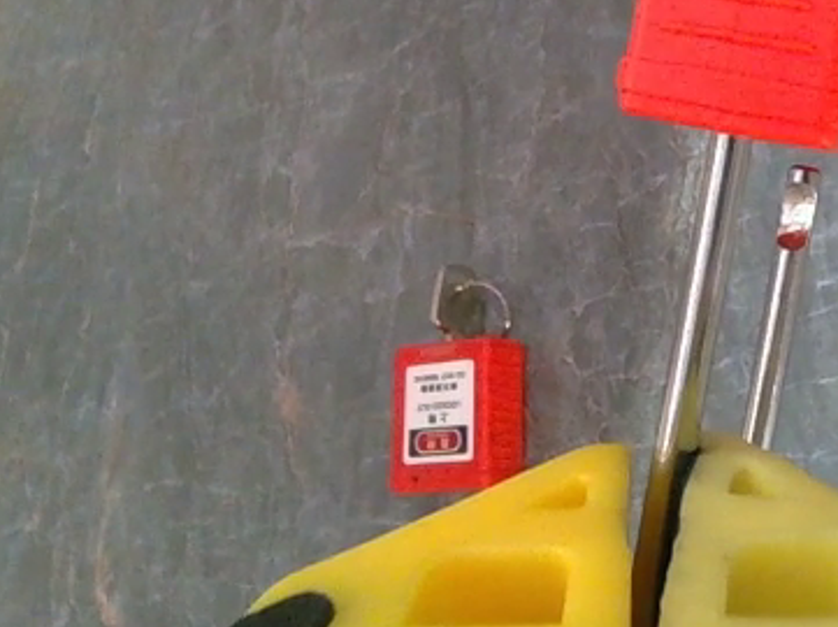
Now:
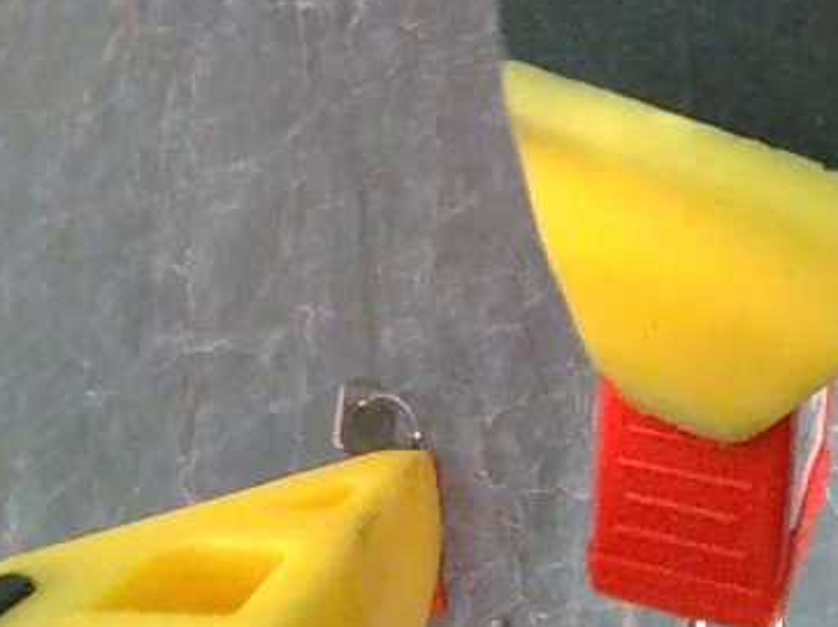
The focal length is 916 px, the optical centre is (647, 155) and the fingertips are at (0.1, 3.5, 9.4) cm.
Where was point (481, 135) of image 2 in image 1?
[585, 48]
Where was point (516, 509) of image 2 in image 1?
[600, 394]
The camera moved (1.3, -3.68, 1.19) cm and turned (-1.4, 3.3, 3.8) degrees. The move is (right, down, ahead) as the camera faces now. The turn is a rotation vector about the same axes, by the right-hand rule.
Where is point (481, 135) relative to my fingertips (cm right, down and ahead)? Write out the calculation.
In image 1: (585, 48)
Lens distortion: small
With the camera's turn undone = (585, 48) rotated by (1.4, -3.3, -3.8) degrees = (524, 31)
Shift in y = 31 − 135 = -104 px
Pixels from centre = 31 − 155 = -124 px
Depth = (focal length × move down − pixels from centre × move ahead) ÷ shift = (916 × (-3.68) − (-124) × 1.19) ÷ (-104) = (-3370.88 − (-147.56)) ÷ (-104) = -3223.32 ÷ (-104) = 31.0 cm
Right of the camera = (x − centre x) × depth ÷ focal length = (481 − 647) × 31.0 ÷ 916 = -5.6 cm
Down from the camera = (y − centre y) × depth ÷ focal length = (135 − 155) × 31.0 ÷ 916 = -0.7 cm
From the fingertips = (right, down, depth) − fingertips = (-5.6, -0.7, 31.0) − (0.1, 3.5, 9.4) = (-5.7, -4.2, 21.6) cm
If I closed now, would that point be between the fingertips? no
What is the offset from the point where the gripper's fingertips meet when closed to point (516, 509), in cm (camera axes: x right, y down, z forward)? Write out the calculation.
In image 1: (600, 394)
Lens distortion: small
With the camera's turn undone = (600, 394) rotated by (1.4, -3.3, -3.8) degrees = (563, 376)
Shift in y = 376 − 509 = -133 px
Pixels from centre = 376 − 155 = 221 px
Depth = (focal length × move down − pixels from centre × move ahead) ÷ shift = (916 × (-3.68) − 221 × 1.19) ÷ (-133) = (-3370.88 − 262.99) ÷ (-133) = -3633.87 ÷ (-133) = 27.3 cm
Right of the camera = (x − centre x) × depth ÷ focal length = (516 − 647) × 27.3 ÷ 916 = -3.9 cm
Down from the camera = (y − centre y) × depth ÷ focal length = (509 − 155) × 27.3 ÷ 916 = 10.6 cm
From the fingertips = (right, down, depth) − fingertips = (-3.9, 10.6, 27.3) − (0.1, 3.5, 9.4) = (-4.0, 7.1, 17.9) cm
If I closed now, would that point be between the fingertips? no
